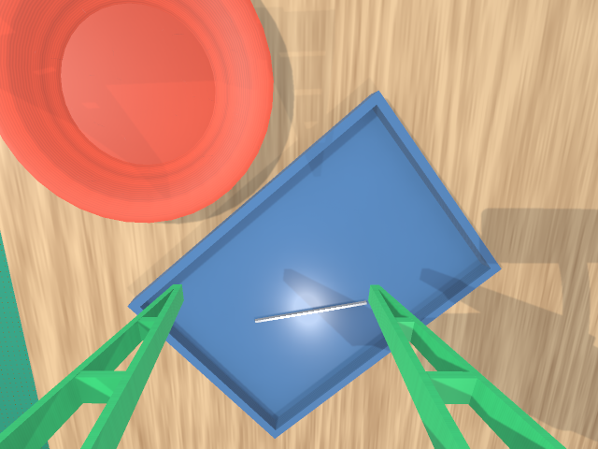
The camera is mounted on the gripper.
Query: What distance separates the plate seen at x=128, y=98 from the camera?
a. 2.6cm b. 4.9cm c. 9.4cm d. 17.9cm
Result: d.
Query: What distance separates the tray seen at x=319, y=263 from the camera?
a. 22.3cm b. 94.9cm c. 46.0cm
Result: a.
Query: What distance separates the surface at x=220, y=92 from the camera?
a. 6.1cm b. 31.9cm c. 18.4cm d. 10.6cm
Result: c.
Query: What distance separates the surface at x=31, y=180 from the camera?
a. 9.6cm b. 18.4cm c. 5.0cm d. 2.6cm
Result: b.
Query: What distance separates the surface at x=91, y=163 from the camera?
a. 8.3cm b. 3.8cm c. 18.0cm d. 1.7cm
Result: c.
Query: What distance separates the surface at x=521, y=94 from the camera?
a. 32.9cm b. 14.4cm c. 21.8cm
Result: c.
